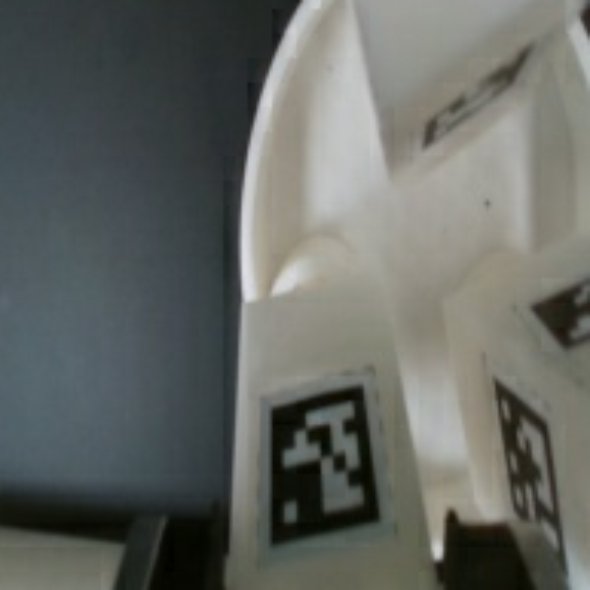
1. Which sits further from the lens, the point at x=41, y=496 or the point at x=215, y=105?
That's the point at x=41, y=496.
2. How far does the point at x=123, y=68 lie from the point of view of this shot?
16.7 centimeters from the camera.
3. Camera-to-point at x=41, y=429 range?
18.9 centimeters from the camera.
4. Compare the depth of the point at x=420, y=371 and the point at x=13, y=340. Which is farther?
The point at x=13, y=340 is the more distant one.
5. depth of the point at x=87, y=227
Estimated at 17.6 centimeters.
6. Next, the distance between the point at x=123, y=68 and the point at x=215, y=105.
That's roughly 3.3 centimeters.
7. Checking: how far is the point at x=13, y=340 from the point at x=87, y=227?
Around 4.1 centimeters, point to point.
